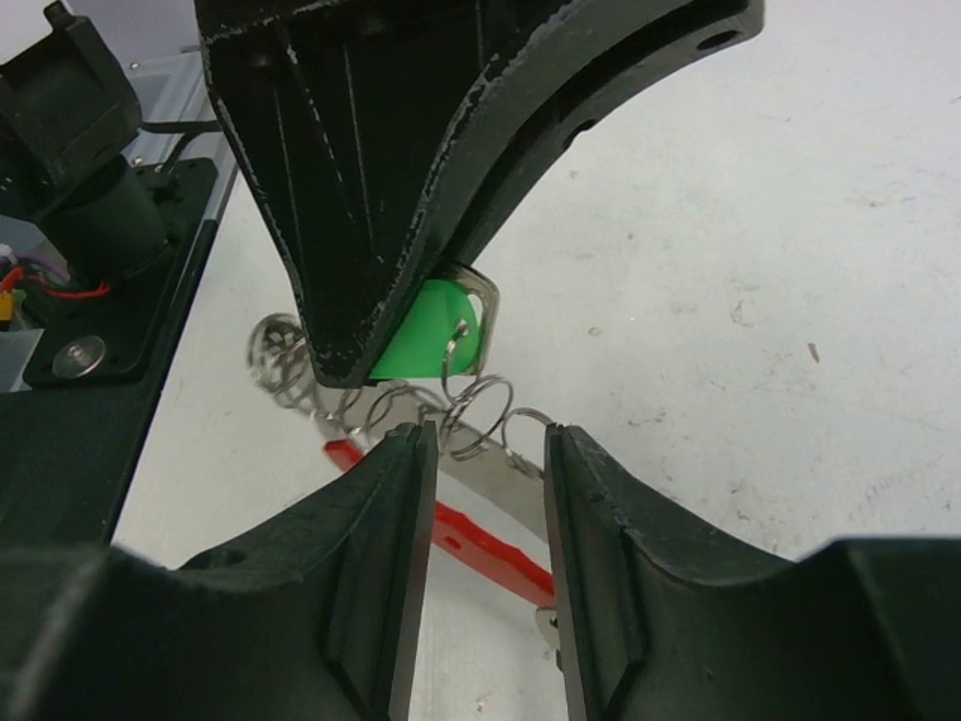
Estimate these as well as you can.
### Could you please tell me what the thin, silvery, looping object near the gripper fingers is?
A coiled metal wire

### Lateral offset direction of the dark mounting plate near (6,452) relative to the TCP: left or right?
left

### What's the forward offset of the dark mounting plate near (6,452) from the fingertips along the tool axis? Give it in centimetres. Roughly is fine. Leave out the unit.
10

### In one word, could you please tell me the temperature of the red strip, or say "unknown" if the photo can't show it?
Unknown

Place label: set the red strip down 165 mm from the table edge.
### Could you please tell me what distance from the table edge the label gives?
165 mm

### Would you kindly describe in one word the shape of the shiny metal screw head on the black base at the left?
Round

